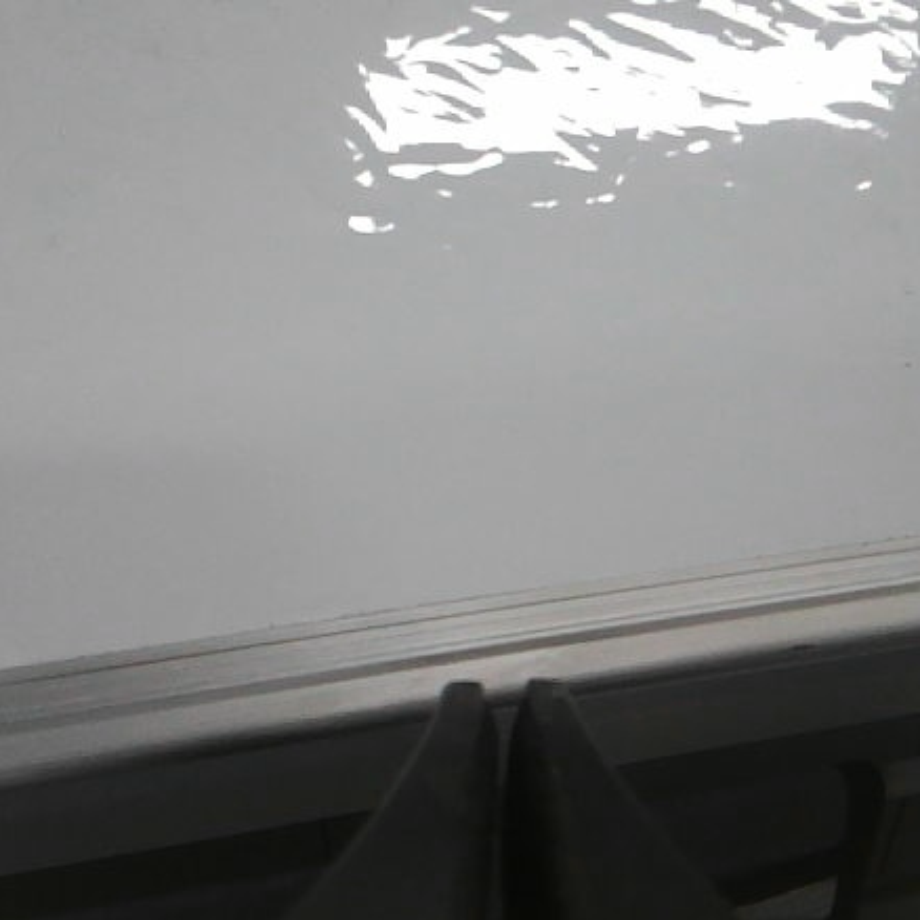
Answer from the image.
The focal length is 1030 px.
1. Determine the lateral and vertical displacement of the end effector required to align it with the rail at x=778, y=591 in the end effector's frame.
You'd move 56 millimetres right and 24 millimetres down.
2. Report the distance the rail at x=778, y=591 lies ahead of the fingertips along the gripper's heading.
I'd say 86 millimetres.
